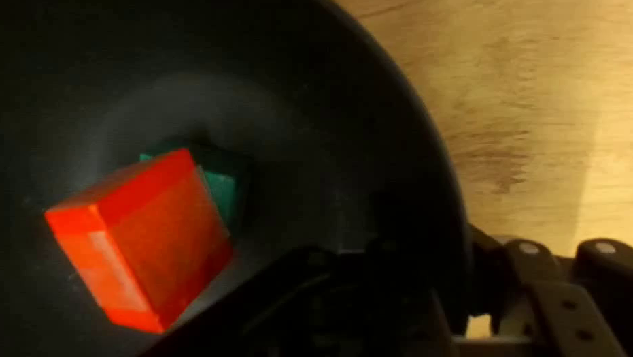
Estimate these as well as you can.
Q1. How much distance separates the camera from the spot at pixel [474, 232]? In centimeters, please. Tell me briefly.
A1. About 14.0 centimetres.

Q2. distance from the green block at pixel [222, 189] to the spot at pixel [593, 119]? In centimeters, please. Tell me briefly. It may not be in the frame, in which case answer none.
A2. Best guess: 14.5 centimetres.

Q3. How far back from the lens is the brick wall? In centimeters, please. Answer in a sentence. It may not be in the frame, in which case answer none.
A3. none

